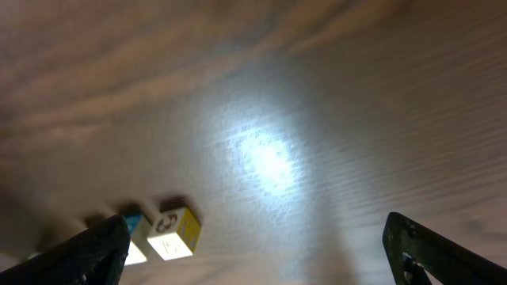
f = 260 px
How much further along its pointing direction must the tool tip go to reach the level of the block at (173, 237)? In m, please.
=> Approx. 0.087 m
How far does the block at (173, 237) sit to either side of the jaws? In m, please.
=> Left 0.065 m
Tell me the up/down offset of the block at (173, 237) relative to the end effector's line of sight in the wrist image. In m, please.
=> Down 0.089 m
